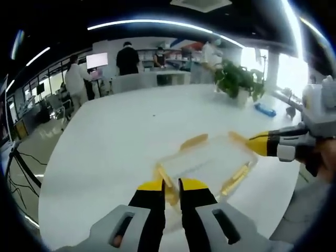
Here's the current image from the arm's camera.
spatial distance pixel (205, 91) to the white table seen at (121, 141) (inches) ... 32.1
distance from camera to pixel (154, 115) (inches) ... 19.7
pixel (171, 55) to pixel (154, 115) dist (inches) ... 202.3
